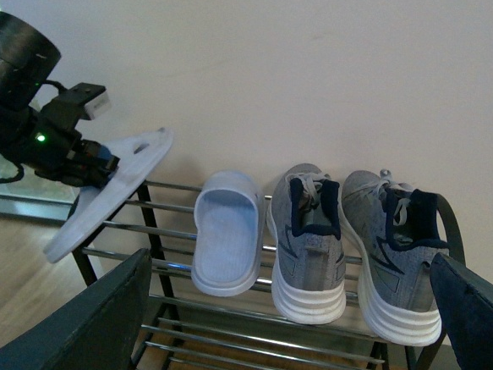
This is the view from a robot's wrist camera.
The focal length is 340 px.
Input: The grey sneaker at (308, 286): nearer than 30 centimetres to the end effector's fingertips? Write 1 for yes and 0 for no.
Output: 1
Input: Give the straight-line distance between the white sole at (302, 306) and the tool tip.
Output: around 10.2 inches
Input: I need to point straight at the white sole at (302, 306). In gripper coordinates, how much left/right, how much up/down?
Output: right: 1.2 inches, down: 8.1 inches
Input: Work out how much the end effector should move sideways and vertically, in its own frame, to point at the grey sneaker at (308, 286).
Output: right: 1.4 inches, down: 7.4 inches
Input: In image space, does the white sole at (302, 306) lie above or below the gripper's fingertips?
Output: below
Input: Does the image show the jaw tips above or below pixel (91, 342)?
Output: above
